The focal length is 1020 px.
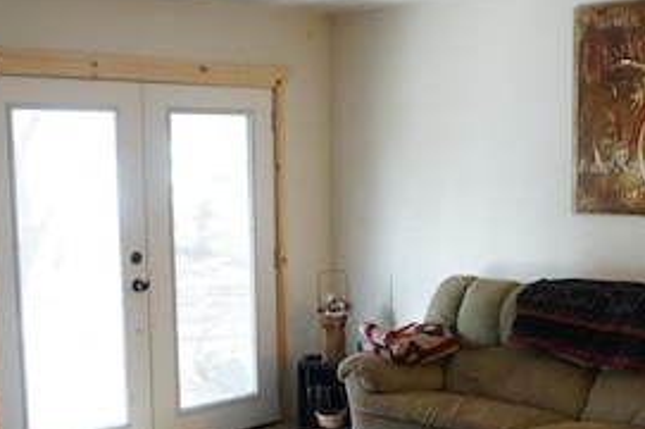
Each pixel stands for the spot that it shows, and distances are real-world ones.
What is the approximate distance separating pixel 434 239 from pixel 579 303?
123 centimetres

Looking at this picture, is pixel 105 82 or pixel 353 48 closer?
pixel 105 82

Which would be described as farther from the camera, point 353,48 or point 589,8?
point 353,48

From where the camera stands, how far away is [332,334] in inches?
230

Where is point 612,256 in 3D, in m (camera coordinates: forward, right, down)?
(4.87, 1.39, 0.20)

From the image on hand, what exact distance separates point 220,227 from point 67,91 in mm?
1155

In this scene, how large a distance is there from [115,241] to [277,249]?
3.57 feet

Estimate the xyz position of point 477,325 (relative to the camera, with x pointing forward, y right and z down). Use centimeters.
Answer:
(507, 77, 55)

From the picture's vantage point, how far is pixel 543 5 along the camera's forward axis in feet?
16.7

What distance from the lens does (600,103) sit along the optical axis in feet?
15.9

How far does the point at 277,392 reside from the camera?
19.7 feet

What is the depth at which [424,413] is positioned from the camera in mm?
4535

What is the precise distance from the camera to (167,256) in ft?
17.9

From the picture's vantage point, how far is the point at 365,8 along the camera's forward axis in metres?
5.88

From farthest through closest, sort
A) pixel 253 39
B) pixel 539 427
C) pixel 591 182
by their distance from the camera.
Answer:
pixel 253 39 → pixel 591 182 → pixel 539 427

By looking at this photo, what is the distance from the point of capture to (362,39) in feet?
19.8

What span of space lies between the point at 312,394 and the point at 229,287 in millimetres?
762

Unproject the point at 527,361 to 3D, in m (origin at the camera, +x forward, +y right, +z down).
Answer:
(4.79, 0.97, 0.69)

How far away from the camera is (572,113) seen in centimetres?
499

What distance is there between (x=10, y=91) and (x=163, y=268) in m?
1.19

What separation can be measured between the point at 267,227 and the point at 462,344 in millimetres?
1420

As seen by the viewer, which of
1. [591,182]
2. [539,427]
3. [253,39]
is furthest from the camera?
[253,39]
